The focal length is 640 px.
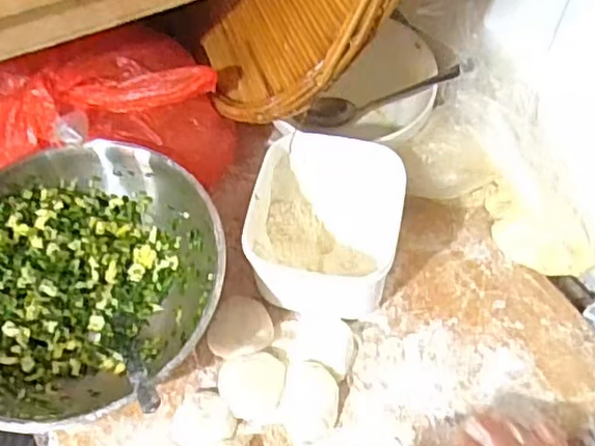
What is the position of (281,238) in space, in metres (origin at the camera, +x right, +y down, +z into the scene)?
(-0.013, 0.013, 0.542)

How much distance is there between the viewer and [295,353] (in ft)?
1.637

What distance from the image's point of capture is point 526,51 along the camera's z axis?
0.494m

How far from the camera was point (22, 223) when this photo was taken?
1.714 feet

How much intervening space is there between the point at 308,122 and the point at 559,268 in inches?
10.23

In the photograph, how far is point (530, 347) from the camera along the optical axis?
509 mm

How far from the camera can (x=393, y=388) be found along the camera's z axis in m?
0.498

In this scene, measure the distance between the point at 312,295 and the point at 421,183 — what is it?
131 millimetres

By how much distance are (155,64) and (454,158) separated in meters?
0.268

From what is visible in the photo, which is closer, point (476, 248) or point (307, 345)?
point (307, 345)

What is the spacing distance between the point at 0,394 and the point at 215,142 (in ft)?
0.850

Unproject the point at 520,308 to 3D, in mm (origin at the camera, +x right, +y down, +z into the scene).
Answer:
(185, 71, 527)

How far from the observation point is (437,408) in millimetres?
488

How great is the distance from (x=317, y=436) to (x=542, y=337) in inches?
7.78

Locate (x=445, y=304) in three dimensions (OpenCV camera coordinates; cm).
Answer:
(12.3, 6.8, 53.1)

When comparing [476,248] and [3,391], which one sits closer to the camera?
[3,391]

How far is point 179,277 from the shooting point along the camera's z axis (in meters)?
0.540

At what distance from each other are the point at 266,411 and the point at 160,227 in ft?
0.584

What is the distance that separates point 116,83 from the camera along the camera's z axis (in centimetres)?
51.7

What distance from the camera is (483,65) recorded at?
0.519m
